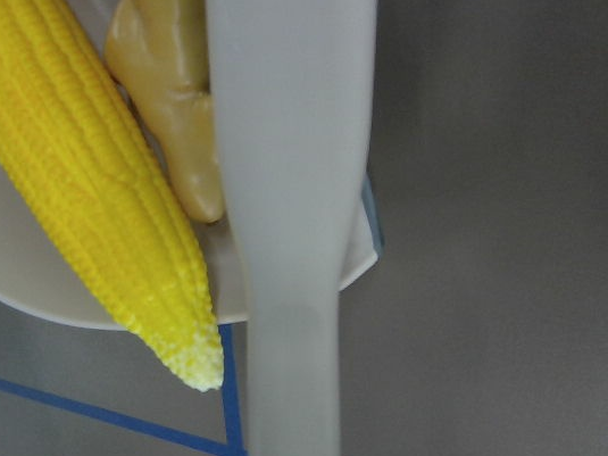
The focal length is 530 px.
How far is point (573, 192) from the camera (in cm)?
17.7
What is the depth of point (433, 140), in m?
0.191
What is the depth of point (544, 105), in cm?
17.2
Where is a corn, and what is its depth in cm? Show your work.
Position in the image: (60, 131)
Edge pixels: (23, 195), (139, 130)
Size in pixels = sqrt((139 - 23)^2 + (195 - 130)^2) = 133 px
Physical size ≈ 4.7 cm
Distance = focal length * physical size / size in pixels = 530 * 4.7 / 133 = 18.7 cm
